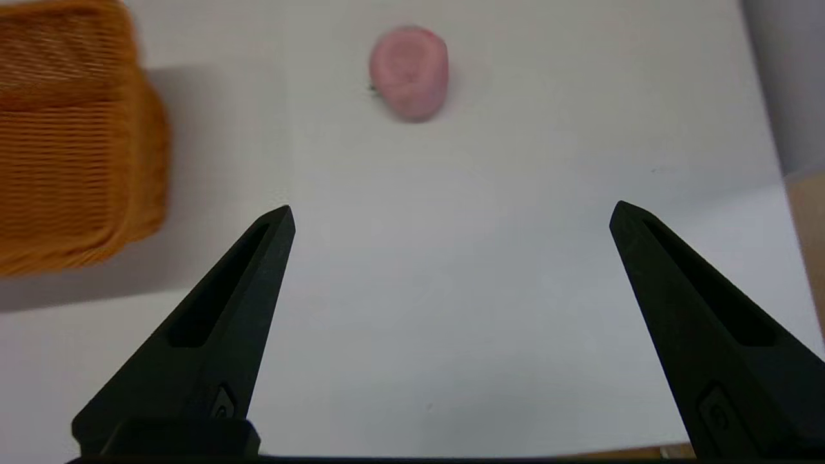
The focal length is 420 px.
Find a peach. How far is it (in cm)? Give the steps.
Location: (409, 72)
Opposite edges: (369, 74), (448, 74)
Apparent size = 448 − 369 = 79 px
Actual size ≈ 6.2 cm
Depth = focal length × actual size / apparent size = 420 × 6.2 / 79 = 33.0 cm
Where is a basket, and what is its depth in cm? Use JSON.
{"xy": [70, 160], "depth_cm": 35.8}
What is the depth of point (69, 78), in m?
0.33
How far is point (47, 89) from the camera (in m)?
0.34
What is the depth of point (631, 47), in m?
0.35
